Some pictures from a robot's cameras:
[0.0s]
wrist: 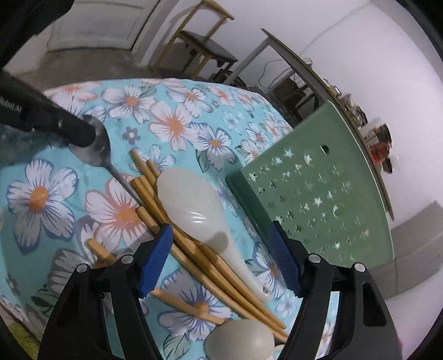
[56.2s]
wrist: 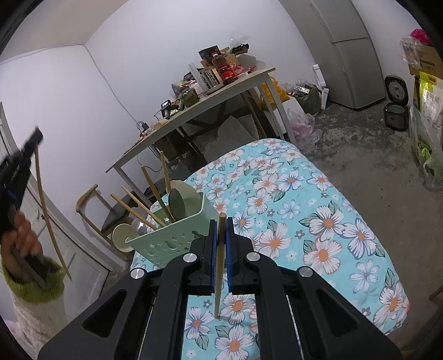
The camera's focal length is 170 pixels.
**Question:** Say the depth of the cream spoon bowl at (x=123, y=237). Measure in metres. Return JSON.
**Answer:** {"result_m": 0.289}

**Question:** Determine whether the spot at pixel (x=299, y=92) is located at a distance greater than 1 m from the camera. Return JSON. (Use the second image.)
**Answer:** {"result": true}

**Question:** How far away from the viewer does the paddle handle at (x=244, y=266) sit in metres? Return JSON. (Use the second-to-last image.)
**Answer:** {"result_m": 0.149}

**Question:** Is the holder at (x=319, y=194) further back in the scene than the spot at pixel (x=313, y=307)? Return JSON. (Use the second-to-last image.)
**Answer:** {"result": true}

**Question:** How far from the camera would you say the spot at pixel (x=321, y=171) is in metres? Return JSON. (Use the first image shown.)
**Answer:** {"result_m": 0.139}

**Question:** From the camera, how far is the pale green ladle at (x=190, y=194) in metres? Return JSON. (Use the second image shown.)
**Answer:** {"result_m": 0.264}

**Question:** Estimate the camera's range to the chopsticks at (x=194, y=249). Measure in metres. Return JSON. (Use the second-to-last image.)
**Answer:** {"result_m": 0.127}

